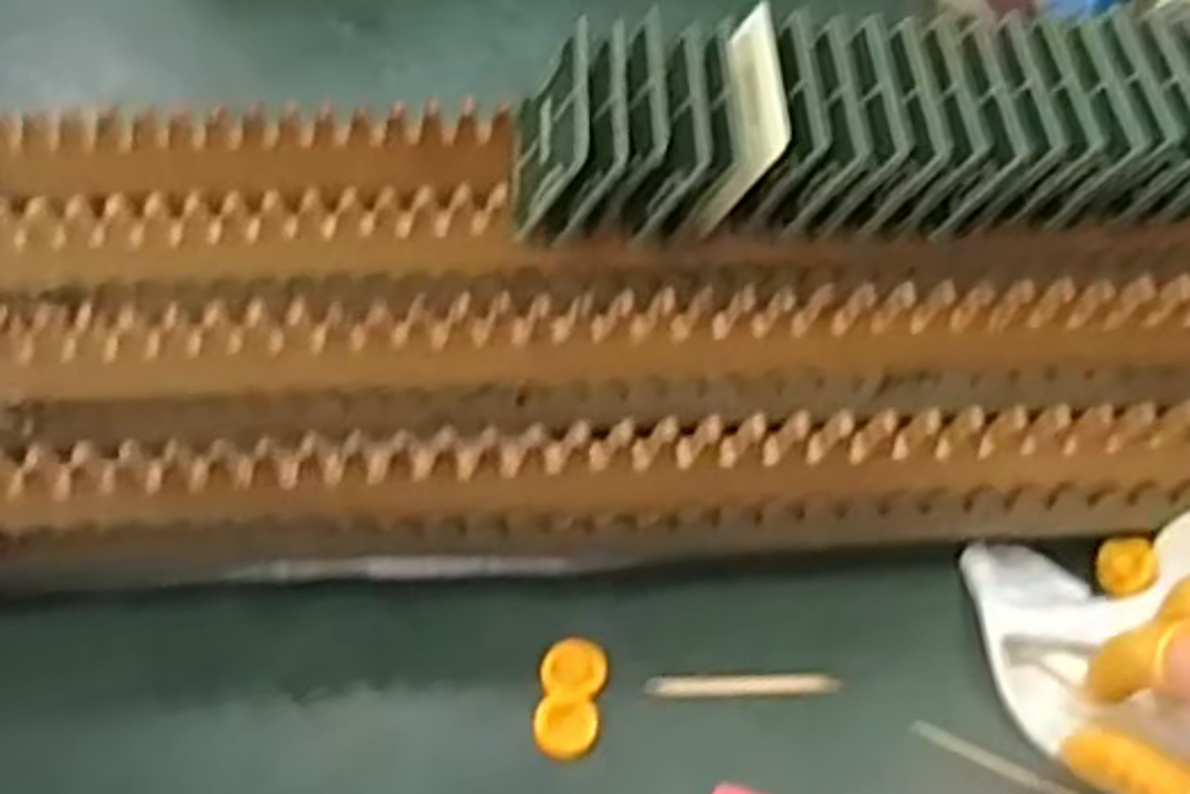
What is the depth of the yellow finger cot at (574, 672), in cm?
43.4
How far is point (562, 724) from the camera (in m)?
0.419
